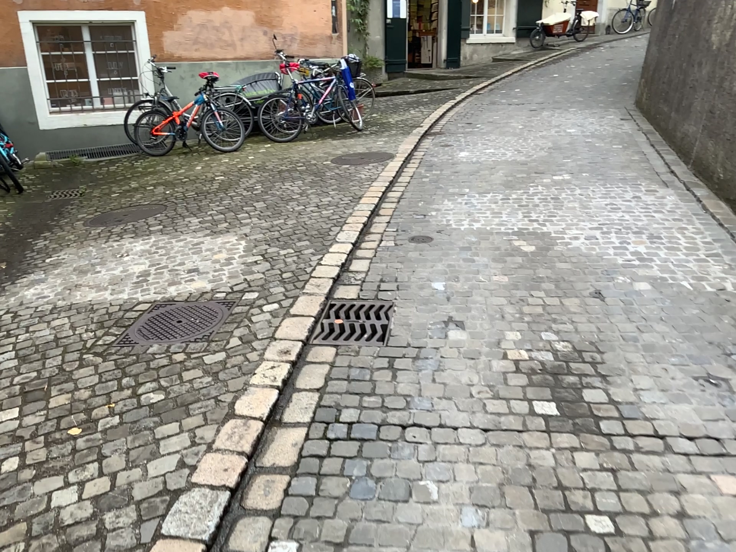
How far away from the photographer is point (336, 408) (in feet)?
8.08

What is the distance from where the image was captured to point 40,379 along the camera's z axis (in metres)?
2.79

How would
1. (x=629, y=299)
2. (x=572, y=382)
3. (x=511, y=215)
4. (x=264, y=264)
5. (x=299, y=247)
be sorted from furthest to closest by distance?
(x=511, y=215) → (x=299, y=247) → (x=264, y=264) → (x=629, y=299) → (x=572, y=382)

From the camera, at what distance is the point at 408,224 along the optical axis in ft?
15.0

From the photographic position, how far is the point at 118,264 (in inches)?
168

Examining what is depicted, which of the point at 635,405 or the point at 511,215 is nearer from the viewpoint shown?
the point at 635,405

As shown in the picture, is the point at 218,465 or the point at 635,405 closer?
the point at 218,465

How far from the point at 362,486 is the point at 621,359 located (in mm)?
1378

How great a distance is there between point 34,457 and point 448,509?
151cm

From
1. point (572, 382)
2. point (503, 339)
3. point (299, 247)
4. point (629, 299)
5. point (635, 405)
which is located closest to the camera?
point (635, 405)

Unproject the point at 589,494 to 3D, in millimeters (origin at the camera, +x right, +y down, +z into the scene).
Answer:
(735, 705, 1970)

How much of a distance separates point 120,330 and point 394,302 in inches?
57.7

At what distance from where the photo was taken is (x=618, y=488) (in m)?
1.99

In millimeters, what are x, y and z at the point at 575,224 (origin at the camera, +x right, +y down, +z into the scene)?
(1552, -379, 4441)

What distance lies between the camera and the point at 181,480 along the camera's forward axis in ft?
6.75

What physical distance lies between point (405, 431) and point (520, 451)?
42 centimetres

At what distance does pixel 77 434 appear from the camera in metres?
2.36

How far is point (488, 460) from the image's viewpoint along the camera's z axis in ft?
7.06

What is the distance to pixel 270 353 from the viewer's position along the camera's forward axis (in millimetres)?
2809

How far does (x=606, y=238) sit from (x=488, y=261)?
3.01 feet

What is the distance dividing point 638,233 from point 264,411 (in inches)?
120

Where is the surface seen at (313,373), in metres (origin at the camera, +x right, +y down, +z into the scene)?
(-0.22, 0.43, 2.71)

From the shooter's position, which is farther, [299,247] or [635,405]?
[299,247]
